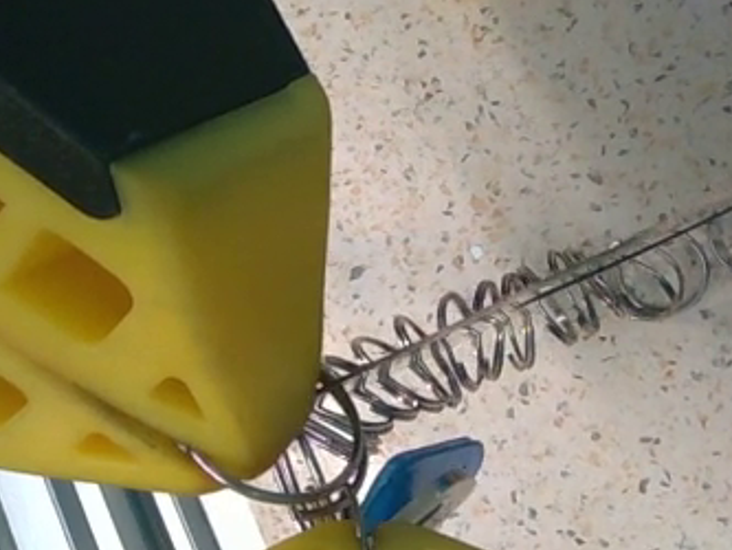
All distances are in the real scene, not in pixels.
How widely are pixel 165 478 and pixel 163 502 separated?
0.197 m

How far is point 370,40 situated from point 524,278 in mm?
85

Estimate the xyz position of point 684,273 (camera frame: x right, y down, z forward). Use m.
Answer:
(0.083, 0.000, 0.224)

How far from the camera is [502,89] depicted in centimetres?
24.3

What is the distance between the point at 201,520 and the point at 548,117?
160mm

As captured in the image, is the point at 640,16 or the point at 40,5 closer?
the point at 40,5

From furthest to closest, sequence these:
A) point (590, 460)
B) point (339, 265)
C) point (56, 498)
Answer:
1. point (56, 498)
2. point (339, 265)
3. point (590, 460)

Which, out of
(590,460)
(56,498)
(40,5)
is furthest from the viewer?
(56,498)

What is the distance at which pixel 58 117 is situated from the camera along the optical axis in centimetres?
6.4

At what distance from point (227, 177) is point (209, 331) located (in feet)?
0.045

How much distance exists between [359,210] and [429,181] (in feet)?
0.074

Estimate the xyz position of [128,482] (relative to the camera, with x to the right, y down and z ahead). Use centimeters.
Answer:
(-2.5, 2.2, 9.2)

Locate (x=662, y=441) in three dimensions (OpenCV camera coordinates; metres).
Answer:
(0.077, 0.043, 0.223)

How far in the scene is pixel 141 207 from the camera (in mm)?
68

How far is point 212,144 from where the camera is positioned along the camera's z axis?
0.245 ft

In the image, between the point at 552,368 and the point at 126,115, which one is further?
the point at 552,368

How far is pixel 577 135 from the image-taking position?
23.5 cm

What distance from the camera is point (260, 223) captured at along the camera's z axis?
0.263ft

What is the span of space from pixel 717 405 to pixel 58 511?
20.6 cm

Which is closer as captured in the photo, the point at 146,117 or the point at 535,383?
the point at 146,117

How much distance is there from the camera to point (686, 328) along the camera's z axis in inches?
8.78

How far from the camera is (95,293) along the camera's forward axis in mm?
81

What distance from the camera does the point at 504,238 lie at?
0.788 ft
